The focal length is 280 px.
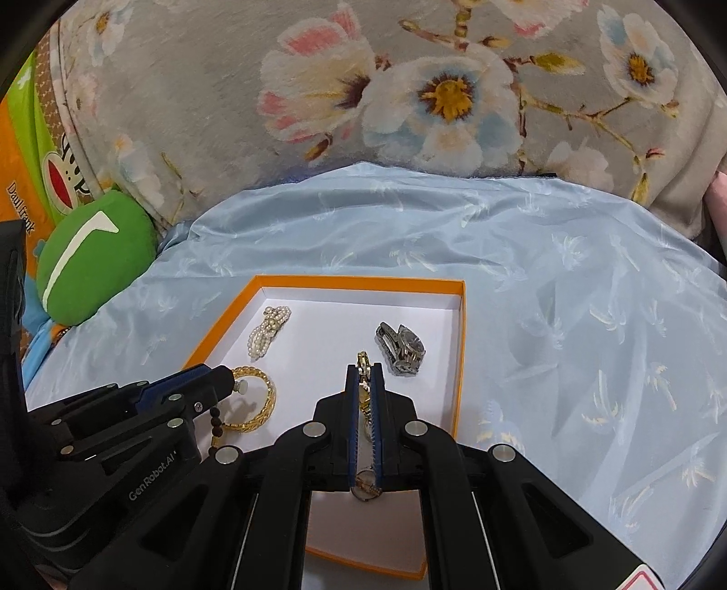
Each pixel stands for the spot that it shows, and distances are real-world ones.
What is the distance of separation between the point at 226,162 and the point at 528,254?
46.2 centimetres

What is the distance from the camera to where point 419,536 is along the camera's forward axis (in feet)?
0.37

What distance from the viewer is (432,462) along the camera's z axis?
0.06 metres

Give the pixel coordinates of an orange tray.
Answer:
(459, 344)

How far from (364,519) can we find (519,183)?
41.0 centimetres

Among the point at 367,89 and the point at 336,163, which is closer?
the point at 367,89

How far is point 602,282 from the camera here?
199 mm

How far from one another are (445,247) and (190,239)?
16.59 inches

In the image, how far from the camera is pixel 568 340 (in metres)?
0.17

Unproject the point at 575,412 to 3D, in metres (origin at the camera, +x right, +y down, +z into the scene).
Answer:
(0.137, 0.070, 0.136)

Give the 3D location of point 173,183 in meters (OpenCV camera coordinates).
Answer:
(-0.371, -0.237, 0.414)

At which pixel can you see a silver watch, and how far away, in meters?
(402, 347), 0.196 meters

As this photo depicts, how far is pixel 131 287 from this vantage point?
0.38 metres

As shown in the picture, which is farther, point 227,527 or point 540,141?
point 540,141

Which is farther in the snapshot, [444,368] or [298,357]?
[298,357]

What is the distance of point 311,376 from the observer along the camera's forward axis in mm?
210

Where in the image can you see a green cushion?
(91, 258)

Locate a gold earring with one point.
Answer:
[362, 360]

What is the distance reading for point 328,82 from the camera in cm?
27.6

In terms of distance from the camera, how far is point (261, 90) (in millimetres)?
285

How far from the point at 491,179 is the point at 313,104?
27.1 cm
